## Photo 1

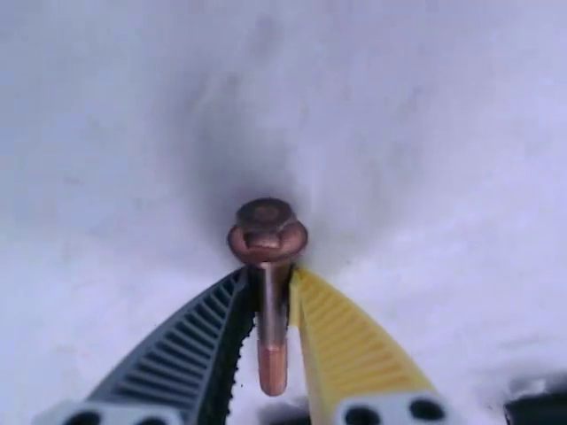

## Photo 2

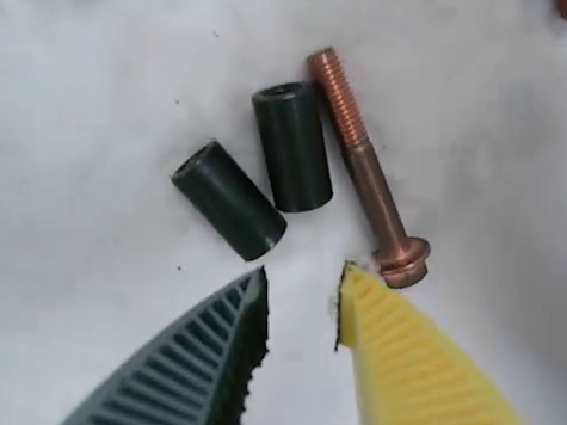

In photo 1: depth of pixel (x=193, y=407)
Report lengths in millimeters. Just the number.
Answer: 79
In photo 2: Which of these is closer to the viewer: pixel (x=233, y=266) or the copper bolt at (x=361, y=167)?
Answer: copper bolt at (x=361, y=167)
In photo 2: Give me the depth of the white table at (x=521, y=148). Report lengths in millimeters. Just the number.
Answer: 163
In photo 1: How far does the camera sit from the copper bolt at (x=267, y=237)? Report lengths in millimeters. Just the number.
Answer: 101
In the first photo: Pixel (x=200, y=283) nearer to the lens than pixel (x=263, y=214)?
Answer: No.
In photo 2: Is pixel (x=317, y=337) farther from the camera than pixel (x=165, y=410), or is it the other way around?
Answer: pixel (x=317, y=337)
